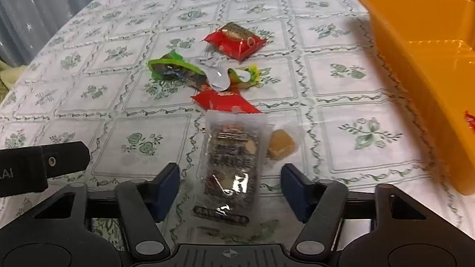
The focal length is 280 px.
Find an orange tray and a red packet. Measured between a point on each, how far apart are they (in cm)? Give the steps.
Orange tray: at (451, 50), depth ≈ 26.9 cm
Red packet: at (237, 42), depth ≈ 31.0 cm
Difference across the image ≈ 28.2 cm
Depth difference = 31.0 - 26.9 = 4.1 cm
Distance = sqrt(difference across the image^2 + depth difference^2) = sqrt(28.2^2 + 4.1^2) = 28.5 cm
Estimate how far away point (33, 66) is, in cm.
42.0
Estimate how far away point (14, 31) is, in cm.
91.2
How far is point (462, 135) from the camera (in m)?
0.12
